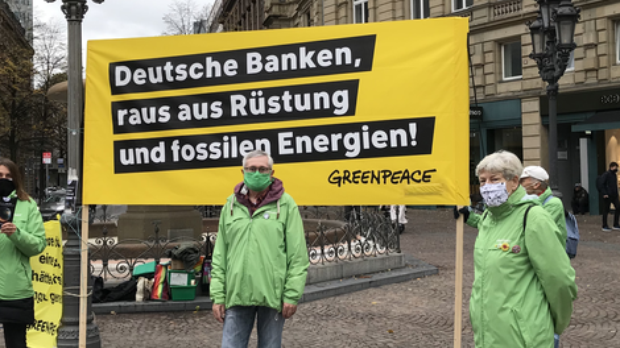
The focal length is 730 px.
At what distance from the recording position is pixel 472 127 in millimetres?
30509

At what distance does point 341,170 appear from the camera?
20.1 feet

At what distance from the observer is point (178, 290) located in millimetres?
9195

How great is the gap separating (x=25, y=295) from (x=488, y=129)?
26.7m

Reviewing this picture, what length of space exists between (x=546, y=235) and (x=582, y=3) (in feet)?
78.6

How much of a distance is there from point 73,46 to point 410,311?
5.00 m

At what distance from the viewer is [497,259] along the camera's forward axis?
3689mm

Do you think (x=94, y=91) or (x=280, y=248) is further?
(x=94, y=91)

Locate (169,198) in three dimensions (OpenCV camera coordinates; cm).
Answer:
(-125, 22, 652)

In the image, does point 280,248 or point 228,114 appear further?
point 228,114

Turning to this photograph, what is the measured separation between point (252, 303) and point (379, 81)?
239cm

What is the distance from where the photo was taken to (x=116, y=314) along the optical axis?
9010 millimetres

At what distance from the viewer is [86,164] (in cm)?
662

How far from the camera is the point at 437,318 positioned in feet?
28.3

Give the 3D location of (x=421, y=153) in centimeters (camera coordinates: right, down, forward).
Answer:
(91, -17, 596)

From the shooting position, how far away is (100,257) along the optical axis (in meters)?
12.9

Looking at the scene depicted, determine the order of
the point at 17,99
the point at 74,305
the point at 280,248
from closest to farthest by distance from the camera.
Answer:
the point at 280,248 < the point at 74,305 < the point at 17,99

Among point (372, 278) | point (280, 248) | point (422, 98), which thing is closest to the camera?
point (280, 248)

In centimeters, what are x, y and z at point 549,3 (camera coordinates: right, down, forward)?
(458, -326, 1388)

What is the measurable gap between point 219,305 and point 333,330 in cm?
360

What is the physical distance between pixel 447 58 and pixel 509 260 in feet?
8.69

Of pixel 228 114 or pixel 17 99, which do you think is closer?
pixel 228 114

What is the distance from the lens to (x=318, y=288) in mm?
10294
